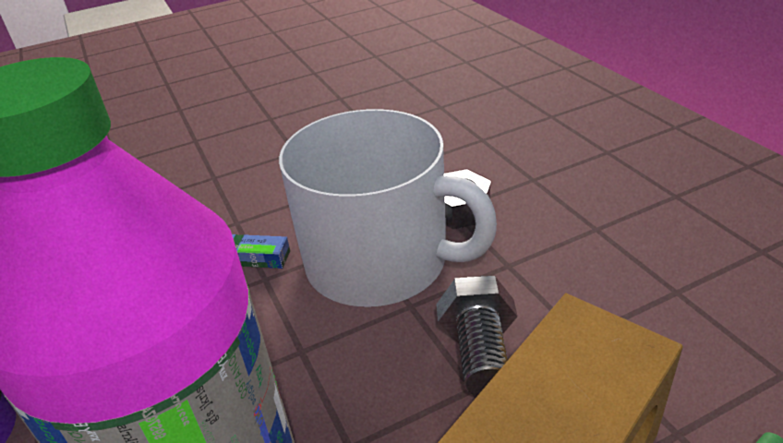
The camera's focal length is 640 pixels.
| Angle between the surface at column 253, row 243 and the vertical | 90 deg |
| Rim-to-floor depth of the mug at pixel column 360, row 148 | 2.6 in |
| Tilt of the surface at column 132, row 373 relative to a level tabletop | 90 deg |
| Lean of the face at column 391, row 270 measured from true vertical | 1 deg |
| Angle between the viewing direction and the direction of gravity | 53 deg |
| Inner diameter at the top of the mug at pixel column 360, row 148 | 3.0 in |
